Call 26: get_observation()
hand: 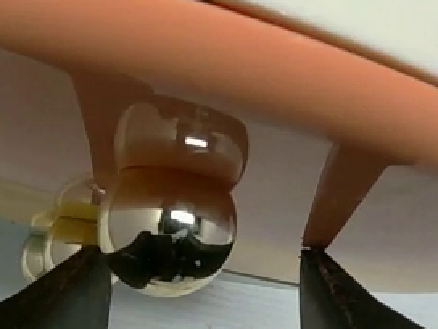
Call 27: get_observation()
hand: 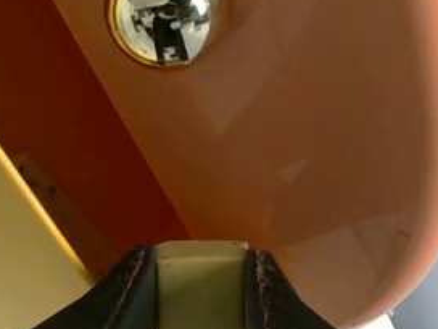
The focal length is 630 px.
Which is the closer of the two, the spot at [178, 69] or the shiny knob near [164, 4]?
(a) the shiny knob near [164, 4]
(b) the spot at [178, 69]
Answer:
(a) the shiny knob near [164, 4]
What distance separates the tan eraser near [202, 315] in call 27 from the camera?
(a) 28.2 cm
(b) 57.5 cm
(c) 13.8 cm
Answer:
(c) 13.8 cm
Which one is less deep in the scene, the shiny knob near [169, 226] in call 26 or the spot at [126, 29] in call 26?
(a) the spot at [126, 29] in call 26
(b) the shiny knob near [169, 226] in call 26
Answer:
(a) the spot at [126, 29] in call 26
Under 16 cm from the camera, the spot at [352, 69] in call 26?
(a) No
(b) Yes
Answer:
(b) Yes
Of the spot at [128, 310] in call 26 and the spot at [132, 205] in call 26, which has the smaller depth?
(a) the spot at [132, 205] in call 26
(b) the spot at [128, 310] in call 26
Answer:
(a) the spot at [132, 205] in call 26
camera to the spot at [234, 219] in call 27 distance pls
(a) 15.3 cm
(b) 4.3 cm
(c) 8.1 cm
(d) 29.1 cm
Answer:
(a) 15.3 cm
